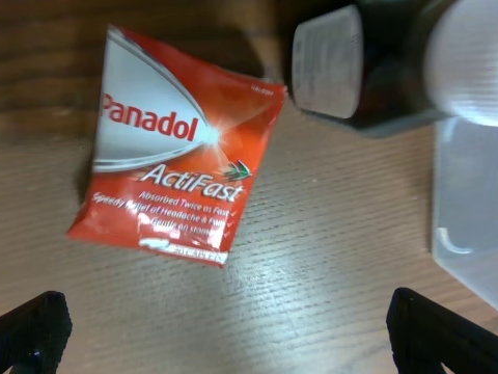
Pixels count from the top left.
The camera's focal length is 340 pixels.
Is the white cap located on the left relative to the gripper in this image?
No
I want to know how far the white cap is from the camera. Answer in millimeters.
66 millimetres
